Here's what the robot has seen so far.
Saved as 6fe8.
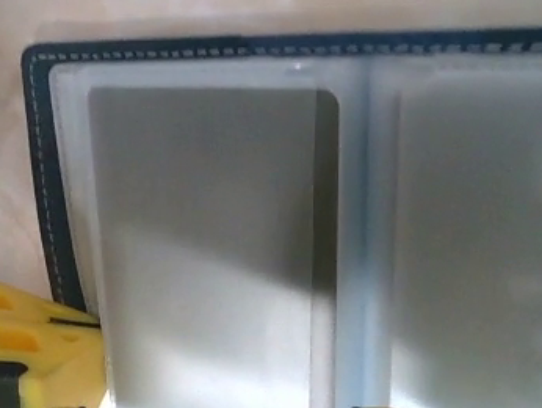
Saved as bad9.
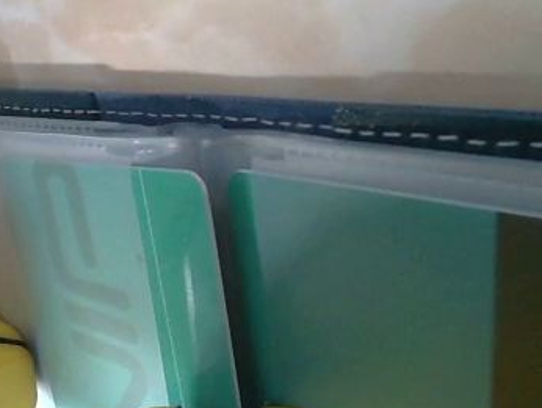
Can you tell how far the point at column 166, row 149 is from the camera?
8.2 cm.
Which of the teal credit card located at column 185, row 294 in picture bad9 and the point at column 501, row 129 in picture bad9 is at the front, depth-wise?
The point at column 501, row 129 in picture bad9.
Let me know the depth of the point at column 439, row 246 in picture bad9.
6.6 cm.
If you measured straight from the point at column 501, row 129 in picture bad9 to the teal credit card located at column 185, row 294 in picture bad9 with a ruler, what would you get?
4.6 cm.
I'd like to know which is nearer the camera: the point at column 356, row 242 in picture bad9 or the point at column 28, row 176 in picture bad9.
The point at column 356, row 242 in picture bad9.
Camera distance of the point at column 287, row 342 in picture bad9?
8.3 cm.
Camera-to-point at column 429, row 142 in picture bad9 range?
6.8 cm.
